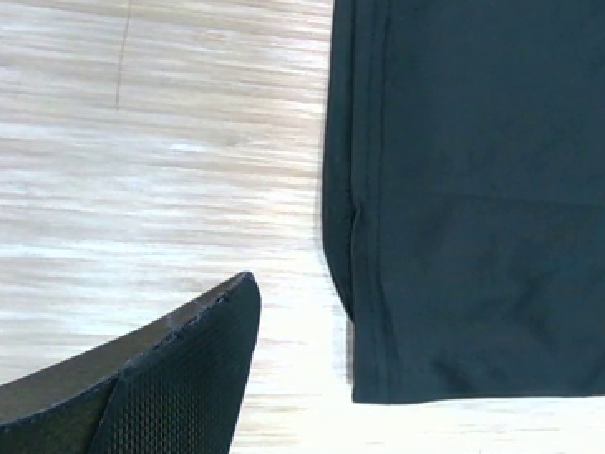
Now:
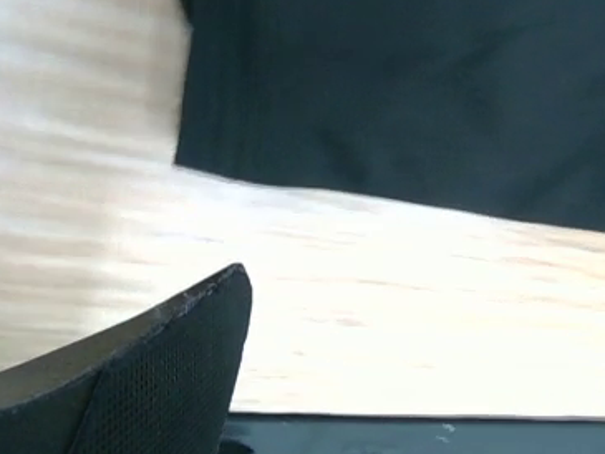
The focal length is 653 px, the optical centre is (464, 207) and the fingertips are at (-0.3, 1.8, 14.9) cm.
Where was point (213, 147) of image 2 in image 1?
[375, 386]
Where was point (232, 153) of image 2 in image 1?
[386, 388]
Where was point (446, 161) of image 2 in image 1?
[522, 366]
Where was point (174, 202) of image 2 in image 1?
[354, 425]
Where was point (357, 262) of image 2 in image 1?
[474, 445]
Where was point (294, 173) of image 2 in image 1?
[425, 393]
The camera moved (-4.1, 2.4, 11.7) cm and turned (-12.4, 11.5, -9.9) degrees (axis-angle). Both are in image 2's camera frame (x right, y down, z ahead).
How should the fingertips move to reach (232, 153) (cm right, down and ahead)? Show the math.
In image 1: (386, 388)
Lens distortion: small
Corrected for the turn = (386, 388) rotated by (12.4, -11.5, 9.9) degrees = (234, 220)
Disparity in y = 220 - 153 = 67 px
Pixels from centre = 220 - 207 = 13 px
Depth = (focal length * move down - pixels from centre * move ahead) / disparity = (653 * 2.4 - 13 * 11.7) / 67 = (1567.2 - 152.1) / 67 = 1415.1 / 67 = 21.1 cm
Right of the camera = (x - centre x) * depth / focal length = (232 - 464) * 21.1 / 653 = -7.5 cm
Down from the camera = (y - centre y) * depth / focal length = (153 - 207) * 21.1 / 653 = -1.7 cm
From the fingertips = (right, down, depth) - fingertips = (-7.5, -1.7, 21.1) - (-0.3, 1.8, 14.9) = (-7.2, -3.5, 6.2) cm
Between the fingers? no
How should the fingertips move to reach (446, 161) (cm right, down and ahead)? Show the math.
In image 1: (522, 366)
Lens distortion: small
Corrected for the turn = (522, 366) rotated by (12.4, -11.5, 9.9) degrees = (375, 218)
Disparity in x = 375 - 446 = -71 px
Pixels from centre = 375 - 464 = -89 px
Depth = (focal length * move right - pixels from centre * move ahead) / disparity = (653 * (-4.1) - (-89) * 11.7) / (-71) = (-2677.3 - (-1041.3)) / (-71) = -1636 / (-71) = 23.0 cm
Right of the camera = (x - centre x) * depth / focal length = (446 - 464) * 23.0 / 653 = -0.6 cm
Down from the camera = (y - centre y) * depth / focal length = (161 - 207) * 23.0 / 653 = -1.6 cm
From the fingertips = (right, down, depth) - fingertips = (-0.6, -1.6, 23.0) - (-0.3, 1.8, 14.9) = (-0.3, -3.4, 8.1) cm
Between the fingers? no
